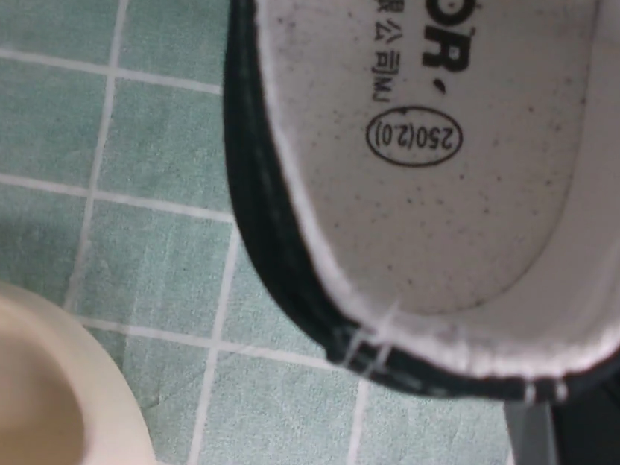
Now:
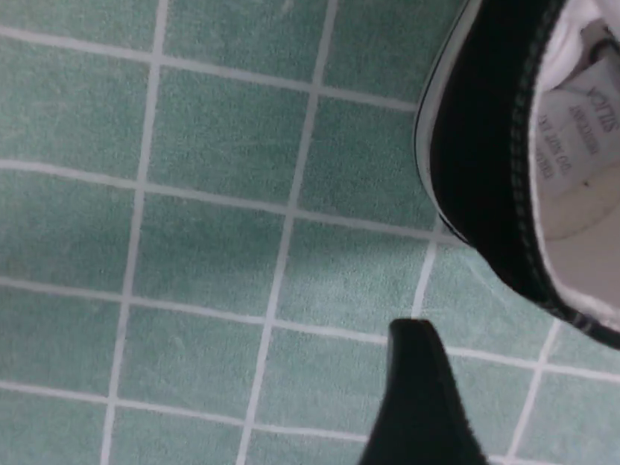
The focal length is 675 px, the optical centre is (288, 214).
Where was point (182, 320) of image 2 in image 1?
out of view
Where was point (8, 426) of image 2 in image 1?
out of view
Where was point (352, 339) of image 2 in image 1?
out of view
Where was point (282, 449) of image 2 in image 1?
out of view
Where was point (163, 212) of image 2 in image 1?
out of view
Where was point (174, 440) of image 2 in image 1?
out of view
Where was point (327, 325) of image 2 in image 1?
out of view
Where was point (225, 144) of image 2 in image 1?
out of view
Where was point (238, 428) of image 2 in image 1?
out of view
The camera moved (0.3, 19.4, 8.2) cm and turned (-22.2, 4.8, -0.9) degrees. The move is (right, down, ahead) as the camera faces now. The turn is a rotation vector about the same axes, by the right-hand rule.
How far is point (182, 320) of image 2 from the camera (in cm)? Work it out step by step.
In image 1: out of view, so can't triangulate
Depth ~ 22.4 cm
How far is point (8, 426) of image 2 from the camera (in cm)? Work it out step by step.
In image 1: out of view, so can't triangulate
Depth ~ 23.6 cm
